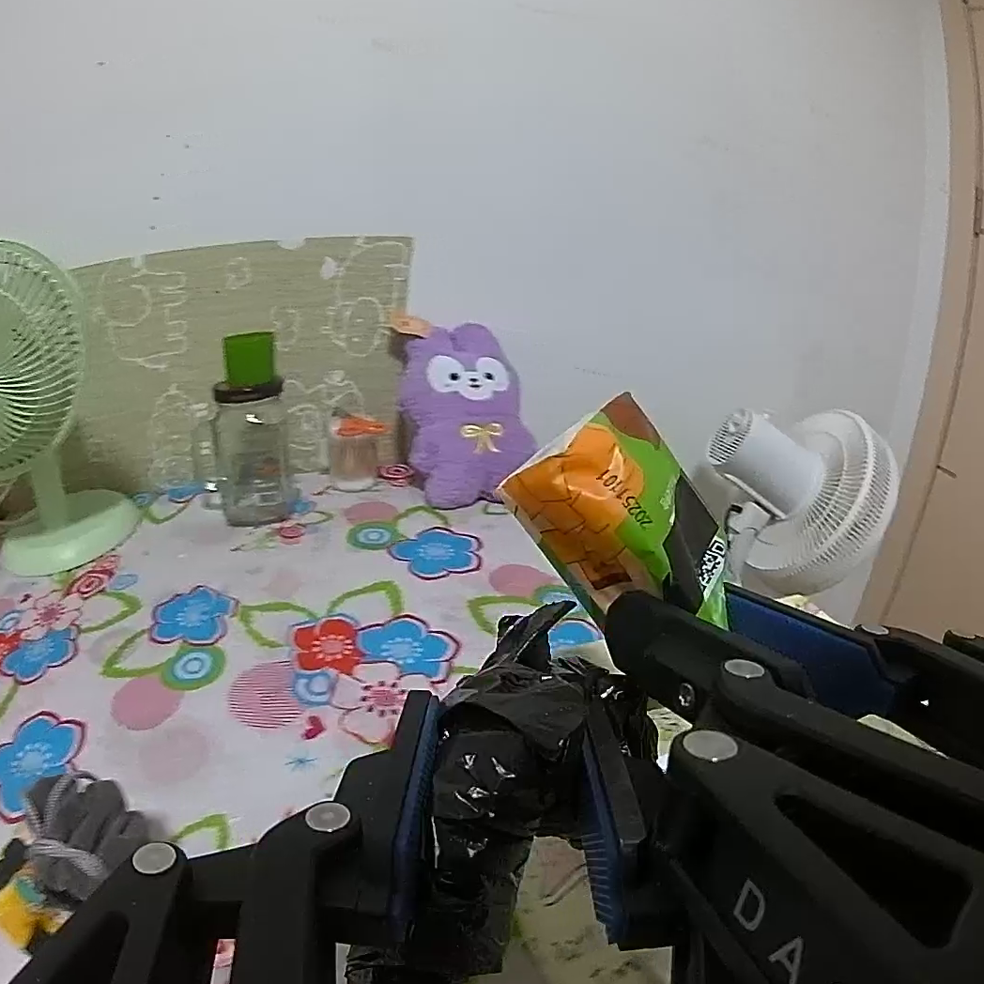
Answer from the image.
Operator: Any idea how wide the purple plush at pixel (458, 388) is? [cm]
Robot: 12.0 cm
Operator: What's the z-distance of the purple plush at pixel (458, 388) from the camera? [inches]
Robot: 23.7 in
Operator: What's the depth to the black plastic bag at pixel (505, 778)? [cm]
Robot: 9.5 cm
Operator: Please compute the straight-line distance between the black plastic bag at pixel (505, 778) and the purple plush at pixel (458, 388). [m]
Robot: 0.557 m
